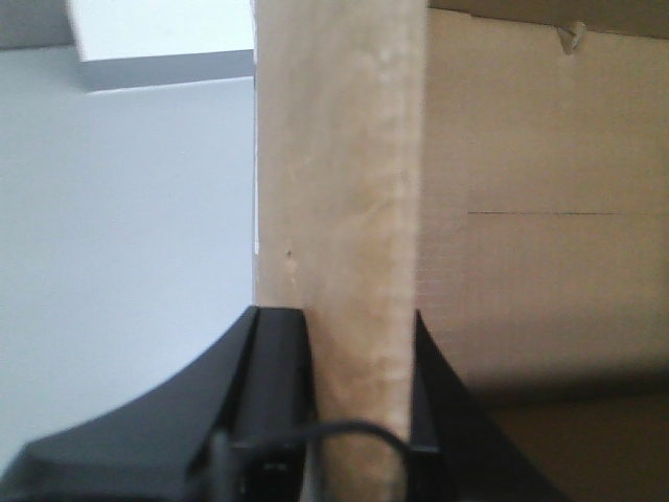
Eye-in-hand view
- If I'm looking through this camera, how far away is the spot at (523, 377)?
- Close to 0.345m.
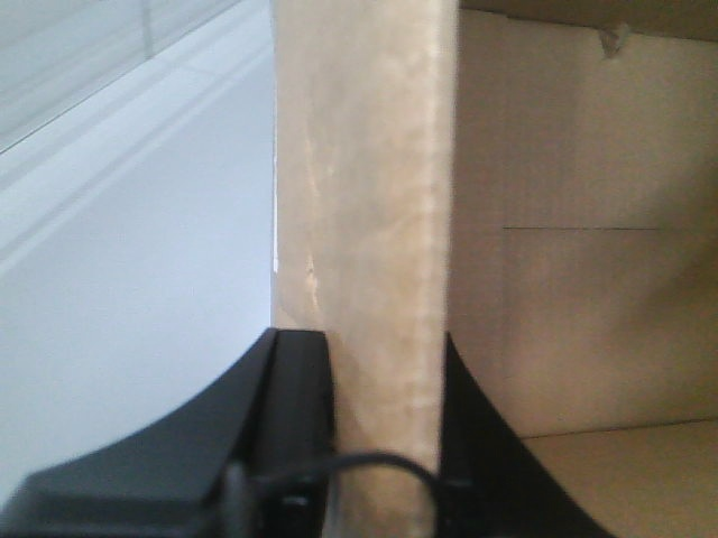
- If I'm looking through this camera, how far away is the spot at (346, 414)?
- Close to 0.090m.
